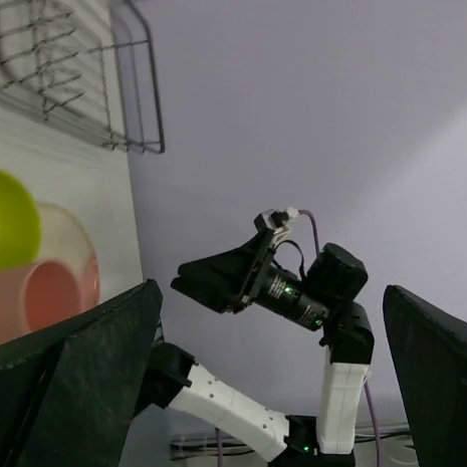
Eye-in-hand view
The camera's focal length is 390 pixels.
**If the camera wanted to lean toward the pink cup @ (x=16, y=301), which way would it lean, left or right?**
left

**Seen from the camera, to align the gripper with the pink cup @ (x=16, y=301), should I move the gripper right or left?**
left

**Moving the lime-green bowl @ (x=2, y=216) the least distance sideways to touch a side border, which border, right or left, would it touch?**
left

